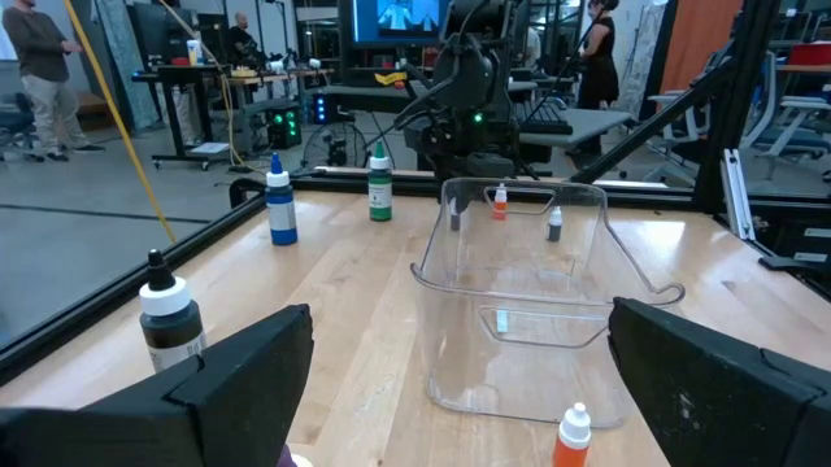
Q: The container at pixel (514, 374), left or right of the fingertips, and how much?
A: The left/right displacement of the container at pixel (514, 374) relative to the tool tip is 5.5 cm to the right.
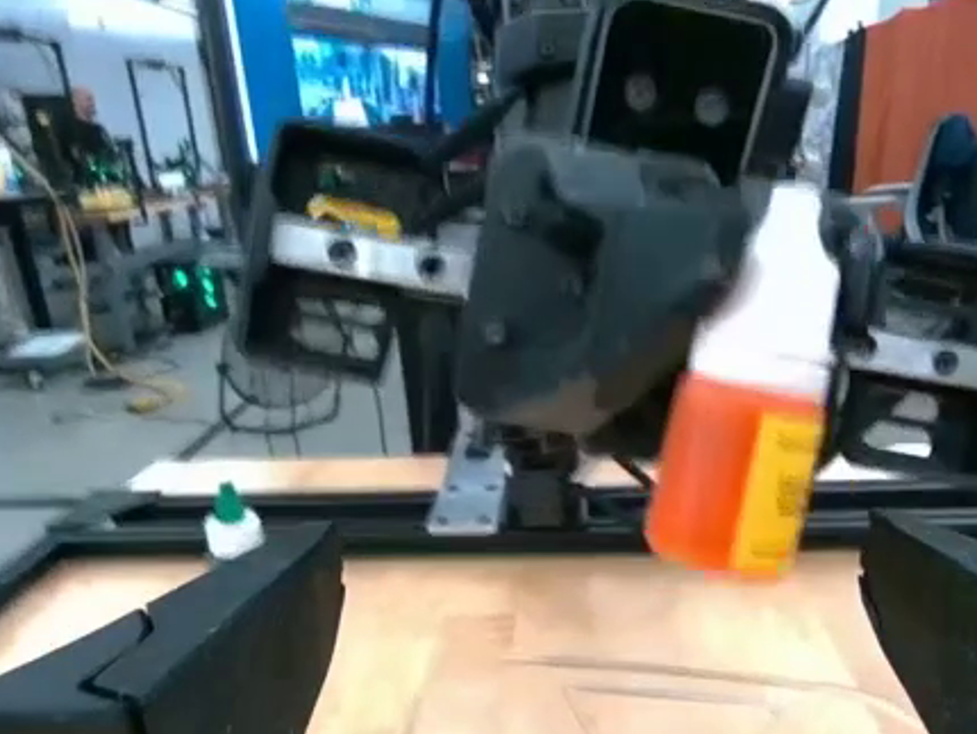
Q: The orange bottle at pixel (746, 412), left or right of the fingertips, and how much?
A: The left/right displacement of the orange bottle at pixel (746, 412) relative to the tool tip is 1.5 cm to the right.
